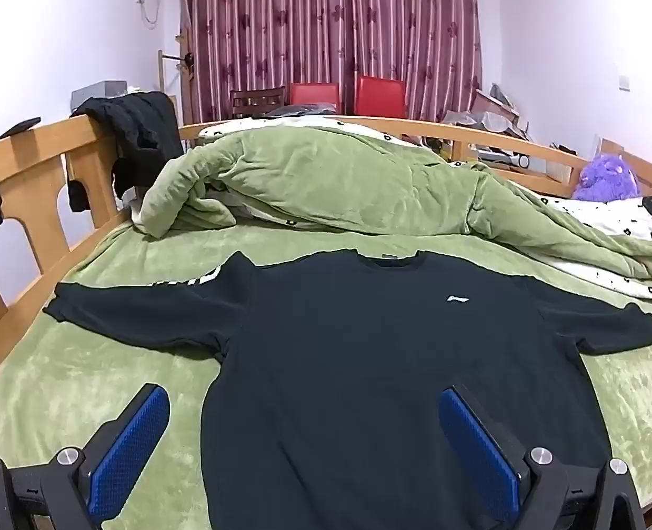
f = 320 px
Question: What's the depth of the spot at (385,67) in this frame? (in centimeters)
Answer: Maybe 210.9 cm.

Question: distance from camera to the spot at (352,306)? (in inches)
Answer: The spot at (352,306) sits about 21.2 in away.

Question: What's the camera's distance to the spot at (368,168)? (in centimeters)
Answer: 88.0 cm.

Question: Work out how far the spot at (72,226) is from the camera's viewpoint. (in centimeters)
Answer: Maybe 78.2 cm.

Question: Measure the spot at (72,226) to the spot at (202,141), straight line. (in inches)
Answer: Best guess: 19.5 in.

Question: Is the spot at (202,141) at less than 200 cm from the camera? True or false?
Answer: True

